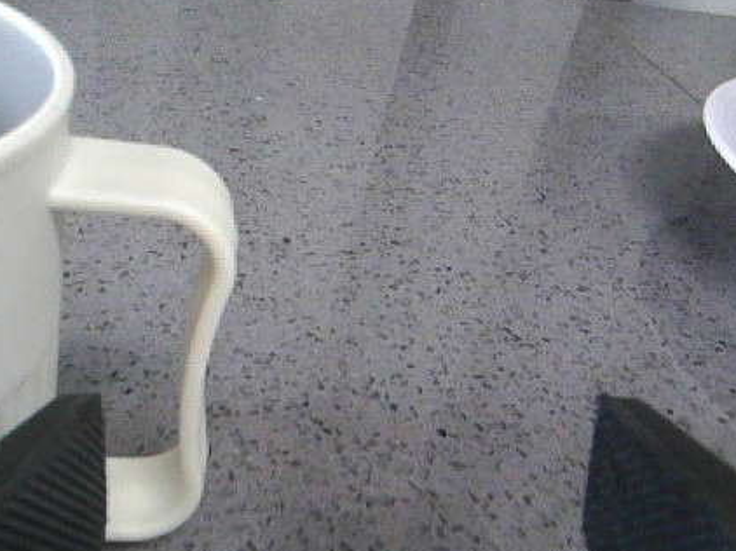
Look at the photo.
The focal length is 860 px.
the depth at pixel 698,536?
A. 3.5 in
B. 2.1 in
A
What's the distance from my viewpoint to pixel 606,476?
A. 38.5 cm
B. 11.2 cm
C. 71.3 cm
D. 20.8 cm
B
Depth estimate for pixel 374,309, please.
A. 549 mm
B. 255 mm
B
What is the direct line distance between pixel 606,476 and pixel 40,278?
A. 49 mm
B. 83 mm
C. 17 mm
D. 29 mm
B
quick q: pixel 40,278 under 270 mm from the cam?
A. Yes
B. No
A
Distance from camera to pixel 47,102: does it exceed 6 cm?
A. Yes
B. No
A
